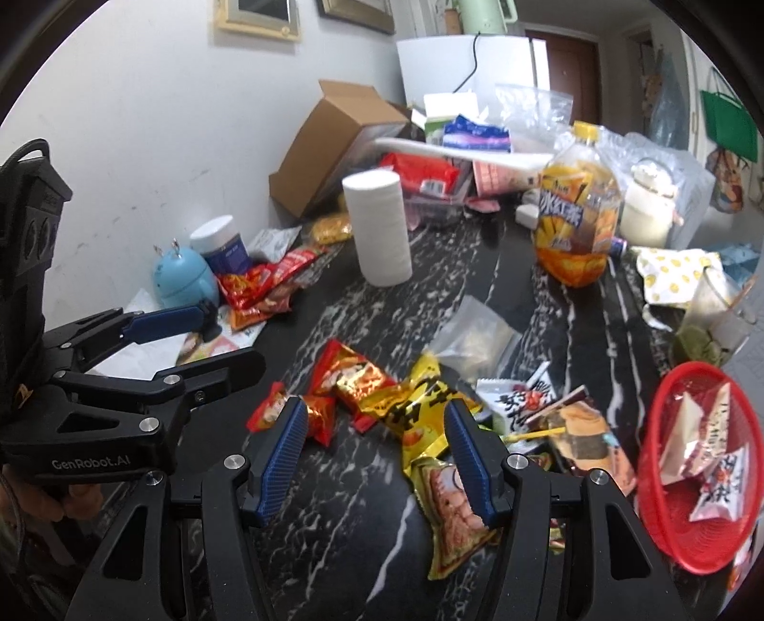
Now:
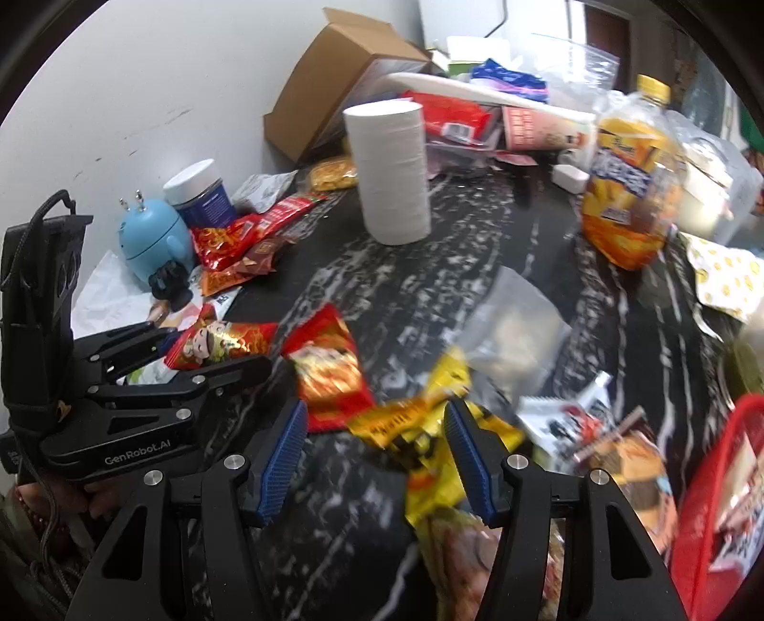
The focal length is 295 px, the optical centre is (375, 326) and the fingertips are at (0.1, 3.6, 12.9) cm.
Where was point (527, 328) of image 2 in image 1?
[482, 336]
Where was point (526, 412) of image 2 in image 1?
[482, 389]
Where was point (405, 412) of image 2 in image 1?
[397, 394]
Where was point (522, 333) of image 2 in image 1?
[479, 339]
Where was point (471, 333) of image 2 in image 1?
[440, 341]
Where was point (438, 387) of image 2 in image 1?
[418, 375]
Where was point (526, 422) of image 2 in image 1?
[482, 395]
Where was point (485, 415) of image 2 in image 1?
[453, 392]
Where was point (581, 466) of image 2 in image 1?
[531, 428]
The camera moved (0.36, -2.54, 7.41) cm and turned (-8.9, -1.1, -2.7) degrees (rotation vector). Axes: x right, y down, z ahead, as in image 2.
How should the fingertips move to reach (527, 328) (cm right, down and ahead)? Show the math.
In image 1: (482, 336)
Lens distortion: too large to triangulate
Estimated depth ≈ 15.4 cm
Right of the camera ≈ 8.7 cm
Down from the camera ≈ 0.1 cm
Offset = (right, down, depth) - fingertips = (8.7, 0.1, 15.4) - (0.1, 3.6, 12.9) = (8.6, -3.5, 2.5) cm
Between the fingers? no
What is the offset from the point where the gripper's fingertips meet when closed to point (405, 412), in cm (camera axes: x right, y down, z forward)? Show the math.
In image 1: (397, 394)
Lens distortion: small
Corrected for the turn = (397, 394) rotated by (8.9, 1.1, 2.7) degrees = (400, 348)
Disparity in y = 348 - 412 = -64 px
Pixels from centre = 348 - 326 = 22 px
Depth = (focal length · move down - pixels from centre · move ahead) / disparity = (295 · (-2.54) - 22 · 7.41) / (-64) = (-749.3 - 163.02) / (-64) = -912.32 / (-64) = 14.3 cm
Right of the camera ≈ 1.5 cm
Down from the camera ≈ 4.3 cm
Offset = (right, down, depth) - fingertips = (1.5, 4.3, 14.3) - (0.1, 3.6, 12.9) = (1.4, 0.7, 1.4) cm
Between the fingers? maybe
